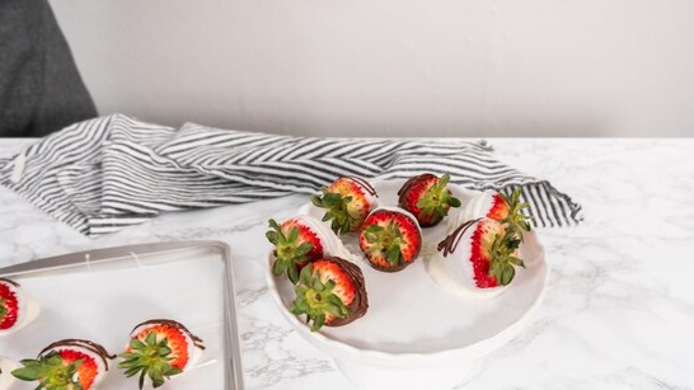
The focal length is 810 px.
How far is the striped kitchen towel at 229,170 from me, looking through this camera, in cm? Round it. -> 85 centimeters.
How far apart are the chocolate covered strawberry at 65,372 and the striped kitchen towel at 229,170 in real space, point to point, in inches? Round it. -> 13 inches.
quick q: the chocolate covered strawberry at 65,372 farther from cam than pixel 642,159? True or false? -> False.
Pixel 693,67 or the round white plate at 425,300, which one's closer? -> The round white plate at 425,300.
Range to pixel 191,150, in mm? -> 884 millimeters.
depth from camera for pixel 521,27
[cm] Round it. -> 98 centimeters.
